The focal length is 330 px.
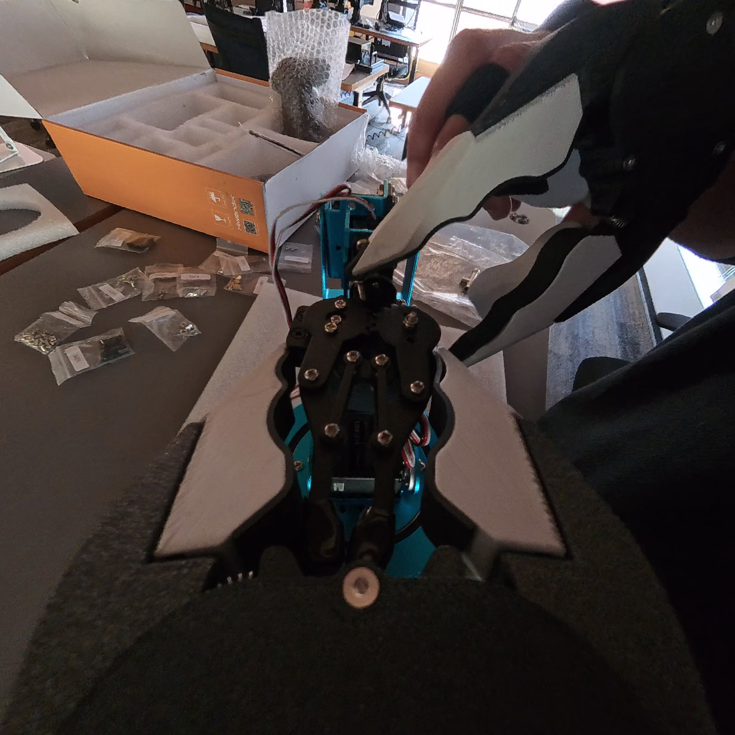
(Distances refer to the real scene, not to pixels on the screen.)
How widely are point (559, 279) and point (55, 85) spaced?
758 millimetres

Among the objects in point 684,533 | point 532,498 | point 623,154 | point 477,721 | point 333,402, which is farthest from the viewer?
point 684,533

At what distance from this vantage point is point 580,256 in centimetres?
14.7

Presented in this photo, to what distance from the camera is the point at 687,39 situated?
0.115 metres

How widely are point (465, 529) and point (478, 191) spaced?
116mm

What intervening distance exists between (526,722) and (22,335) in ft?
1.434

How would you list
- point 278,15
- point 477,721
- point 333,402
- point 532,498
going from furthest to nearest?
point 278,15
point 333,402
point 532,498
point 477,721

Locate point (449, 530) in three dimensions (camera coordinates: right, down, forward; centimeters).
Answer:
(1.8, 3.6, 7.0)

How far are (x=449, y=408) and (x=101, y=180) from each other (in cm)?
55.1

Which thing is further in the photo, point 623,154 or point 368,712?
point 623,154

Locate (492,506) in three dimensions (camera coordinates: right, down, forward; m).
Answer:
(0.026, 0.029, 0.067)

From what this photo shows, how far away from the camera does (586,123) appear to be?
13.0 centimetres

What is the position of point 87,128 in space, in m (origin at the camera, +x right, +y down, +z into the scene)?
(-0.359, -0.306, 0.428)

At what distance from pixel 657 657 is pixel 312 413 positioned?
0.281 ft

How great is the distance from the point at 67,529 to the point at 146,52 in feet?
2.634

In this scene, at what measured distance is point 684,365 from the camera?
0.198 meters

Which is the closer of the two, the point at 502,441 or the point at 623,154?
the point at 502,441

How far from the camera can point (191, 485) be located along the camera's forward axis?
71 mm

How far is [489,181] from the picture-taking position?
0.403ft

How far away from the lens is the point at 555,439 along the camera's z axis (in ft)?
0.883

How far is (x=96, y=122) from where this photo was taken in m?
0.440

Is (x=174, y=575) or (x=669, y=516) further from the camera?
(x=669, y=516)

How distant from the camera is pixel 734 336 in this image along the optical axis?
0.180m
